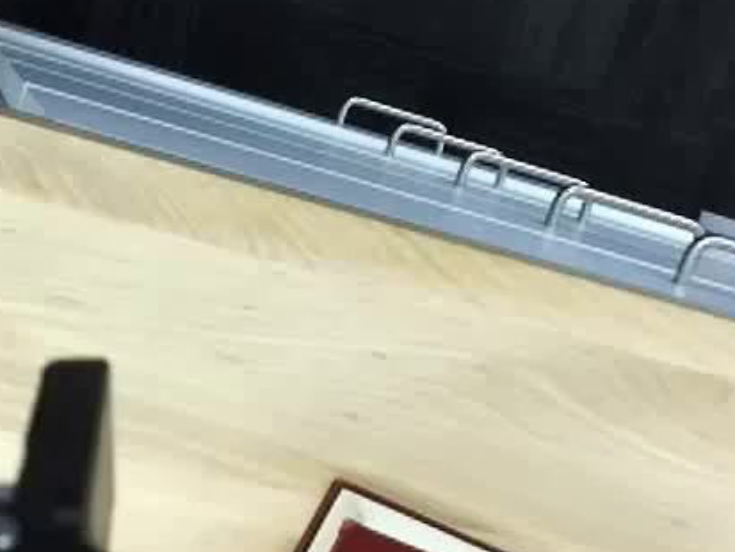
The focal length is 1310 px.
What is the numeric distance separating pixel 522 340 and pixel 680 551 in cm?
12.4

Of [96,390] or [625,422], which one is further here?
[625,422]

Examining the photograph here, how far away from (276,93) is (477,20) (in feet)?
0.751

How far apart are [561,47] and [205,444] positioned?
1031mm

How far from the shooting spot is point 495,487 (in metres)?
0.529

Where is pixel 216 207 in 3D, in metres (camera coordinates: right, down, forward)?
(-0.055, -0.025, 0.465)

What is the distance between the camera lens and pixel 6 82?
32.69 inches

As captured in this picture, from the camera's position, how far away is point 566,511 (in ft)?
1.780

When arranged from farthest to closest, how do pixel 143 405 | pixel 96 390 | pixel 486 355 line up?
pixel 486 355 → pixel 143 405 → pixel 96 390

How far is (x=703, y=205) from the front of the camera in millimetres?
1539

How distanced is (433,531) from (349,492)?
0.036 metres

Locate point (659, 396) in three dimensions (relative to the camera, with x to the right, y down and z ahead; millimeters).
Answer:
(116, 49, 543)

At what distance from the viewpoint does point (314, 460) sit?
50.1cm

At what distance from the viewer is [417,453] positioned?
514mm

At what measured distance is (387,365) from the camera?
501mm

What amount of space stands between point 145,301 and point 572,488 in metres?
0.195

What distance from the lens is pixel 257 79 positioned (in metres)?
1.334

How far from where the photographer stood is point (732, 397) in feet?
1.820

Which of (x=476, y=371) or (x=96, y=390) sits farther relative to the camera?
(x=476, y=371)

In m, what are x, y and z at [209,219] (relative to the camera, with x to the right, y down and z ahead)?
(-0.057, -0.020, 0.465)

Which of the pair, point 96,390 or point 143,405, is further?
point 143,405

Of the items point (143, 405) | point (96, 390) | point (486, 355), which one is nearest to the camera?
point (96, 390)

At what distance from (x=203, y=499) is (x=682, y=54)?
3.672 ft
